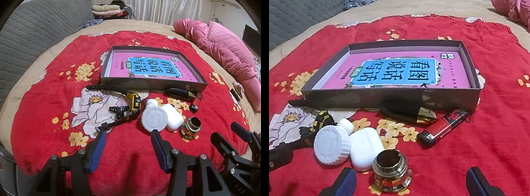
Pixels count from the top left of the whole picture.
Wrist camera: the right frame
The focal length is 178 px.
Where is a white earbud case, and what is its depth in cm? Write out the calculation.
Position in the image: (365, 146)
Edge pixels: (349, 156), (382, 143)
Apparent size = sqrt((382 - 349)**2 + (156 - 143)**2) = 35 px
Physical size ~ 4.4 cm
Depth = focal length * physical size / apparent size = 178 * 4.4 / 35 = 22.4 cm
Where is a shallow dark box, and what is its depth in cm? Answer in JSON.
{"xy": [387, 98], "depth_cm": 26.3}
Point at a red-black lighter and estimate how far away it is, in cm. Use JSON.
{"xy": [443, 127], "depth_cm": 23.2}
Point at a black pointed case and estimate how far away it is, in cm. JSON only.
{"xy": [407, 111], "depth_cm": 24.5}
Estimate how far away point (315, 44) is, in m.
0.545
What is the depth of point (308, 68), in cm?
39.7
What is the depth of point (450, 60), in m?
0.377
